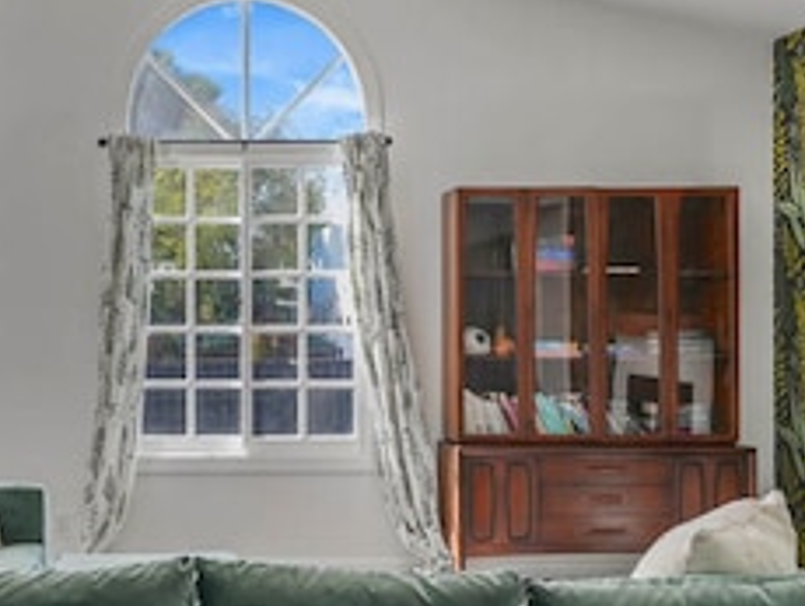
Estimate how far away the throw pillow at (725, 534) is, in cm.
326.2
